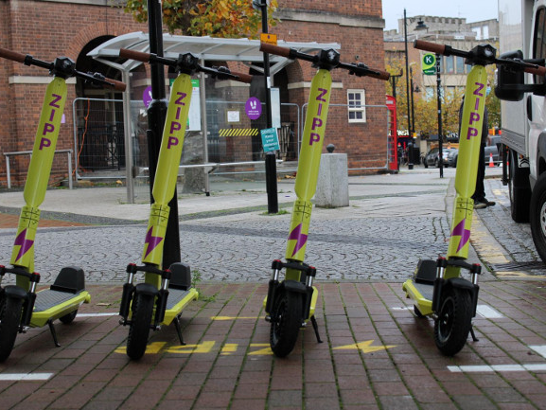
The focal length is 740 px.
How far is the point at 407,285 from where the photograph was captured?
16.9 ft

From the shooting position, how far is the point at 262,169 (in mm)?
18373

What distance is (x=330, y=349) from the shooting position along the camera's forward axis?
14.5 ft

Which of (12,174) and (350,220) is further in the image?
(12,174)

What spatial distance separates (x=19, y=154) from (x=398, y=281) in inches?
650

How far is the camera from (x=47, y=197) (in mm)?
17258

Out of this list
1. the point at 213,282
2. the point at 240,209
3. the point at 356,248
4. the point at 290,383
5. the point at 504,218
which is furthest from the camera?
the point at 240,209

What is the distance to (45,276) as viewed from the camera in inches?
279

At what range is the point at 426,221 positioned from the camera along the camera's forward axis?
10.8m

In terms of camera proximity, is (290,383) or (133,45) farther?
(133,45)

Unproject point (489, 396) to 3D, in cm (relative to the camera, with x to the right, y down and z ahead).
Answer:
(103, 90, 350)

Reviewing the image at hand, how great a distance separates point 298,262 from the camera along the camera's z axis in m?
4.37

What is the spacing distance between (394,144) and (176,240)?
24.7 m

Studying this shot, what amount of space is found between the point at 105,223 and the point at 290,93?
53.2ft

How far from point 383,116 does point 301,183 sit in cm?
2536

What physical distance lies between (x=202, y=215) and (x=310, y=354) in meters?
8.44

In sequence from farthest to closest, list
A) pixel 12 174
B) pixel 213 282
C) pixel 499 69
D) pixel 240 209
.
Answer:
1. pixel 12 174
2. pixel 240 209
3. pixel 213 282
4. pixel 499 69

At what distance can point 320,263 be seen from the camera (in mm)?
7585

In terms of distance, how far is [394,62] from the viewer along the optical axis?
203 ft

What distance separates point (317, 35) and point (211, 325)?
23071 mm

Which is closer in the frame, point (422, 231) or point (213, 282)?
point (213, 282)

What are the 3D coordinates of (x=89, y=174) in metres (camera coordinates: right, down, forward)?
(-5.00, -0.82, 20.01)

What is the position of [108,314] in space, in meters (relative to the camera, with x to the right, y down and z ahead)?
(-1.23, 0.82, 5.50)
